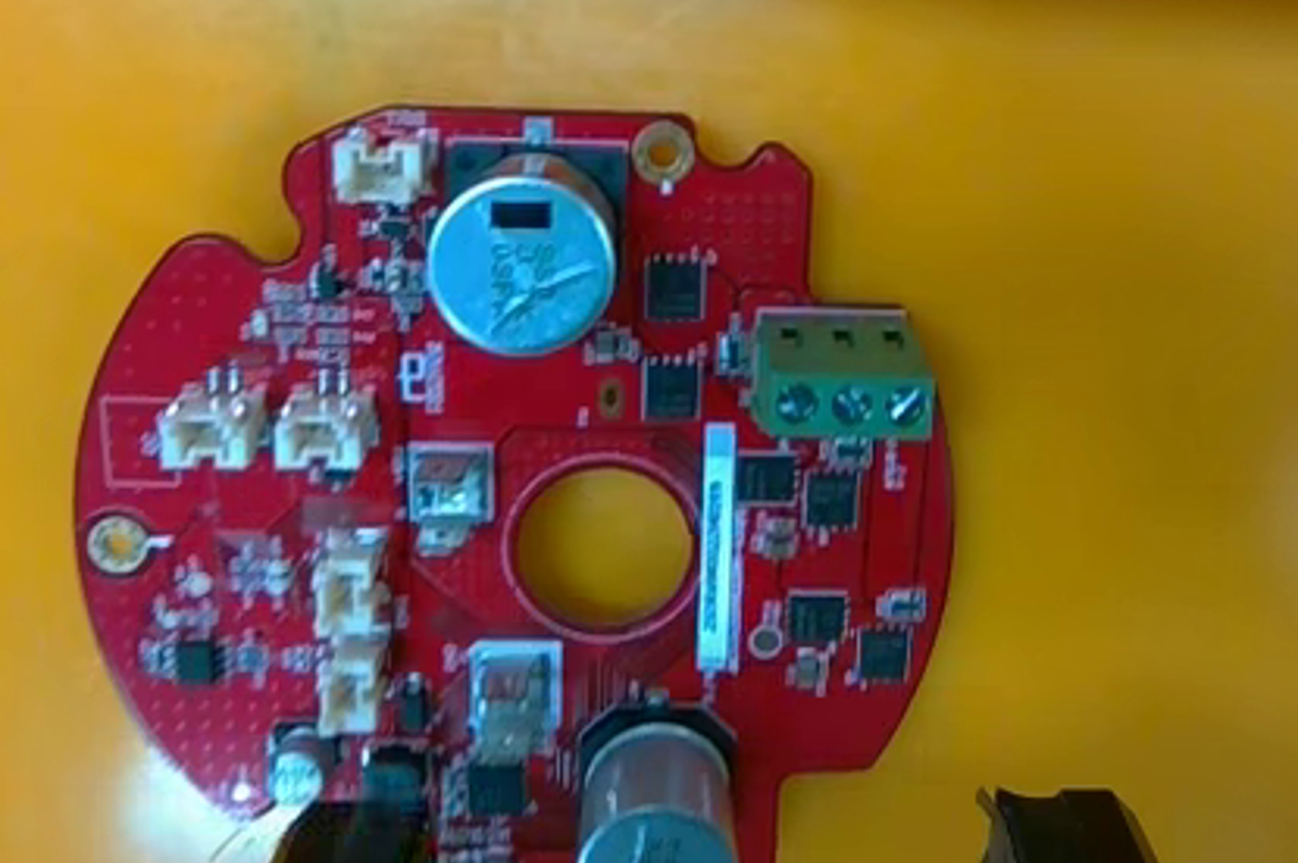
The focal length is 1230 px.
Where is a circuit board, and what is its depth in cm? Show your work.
Pixel: (311, 523)
Edges: (79, 451), (947, 563)
Size in pixels = sqrt((947 - 79)^2 + (563 - 451)^2) = 875 px
Actual size: about 9.4 cm
Depth = focal length * actual size / size in pixels = 1230 * 9.4 / 875 = 13.2 cm
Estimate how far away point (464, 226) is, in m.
0.108
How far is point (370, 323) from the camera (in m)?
0.127
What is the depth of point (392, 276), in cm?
12.6
